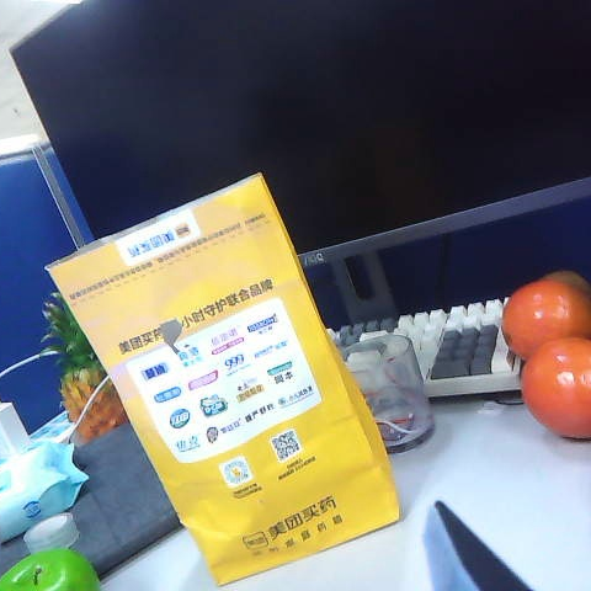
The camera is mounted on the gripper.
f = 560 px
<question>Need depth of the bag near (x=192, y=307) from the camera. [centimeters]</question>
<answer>About 37.8 cm from the camera.</answer>
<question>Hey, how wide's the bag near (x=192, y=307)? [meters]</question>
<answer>0.156 m or so.</answer>
